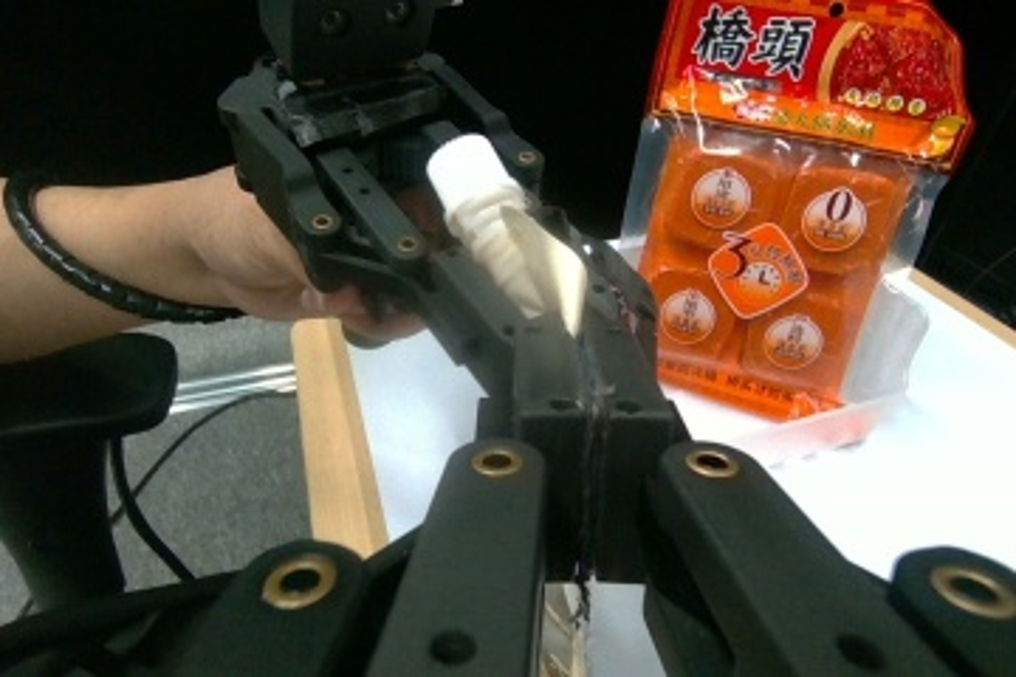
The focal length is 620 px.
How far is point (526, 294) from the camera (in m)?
0.14
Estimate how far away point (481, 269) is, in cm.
14.2
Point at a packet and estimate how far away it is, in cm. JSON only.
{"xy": [808, 125], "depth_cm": 36.7}
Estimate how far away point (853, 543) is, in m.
0.35
